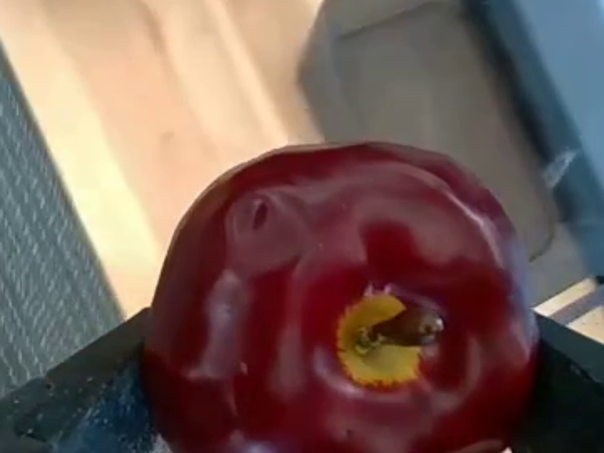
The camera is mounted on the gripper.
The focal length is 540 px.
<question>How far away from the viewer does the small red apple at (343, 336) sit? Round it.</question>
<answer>0.08 metres.</answer>
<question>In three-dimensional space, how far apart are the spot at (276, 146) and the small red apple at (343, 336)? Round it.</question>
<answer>0.25 metres.</answer>
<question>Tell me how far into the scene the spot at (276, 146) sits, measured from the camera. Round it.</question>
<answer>0.32 metres.</answer>
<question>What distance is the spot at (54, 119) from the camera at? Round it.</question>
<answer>0.28 metres.</answer>
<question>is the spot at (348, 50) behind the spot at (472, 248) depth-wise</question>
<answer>Yes.</answer>
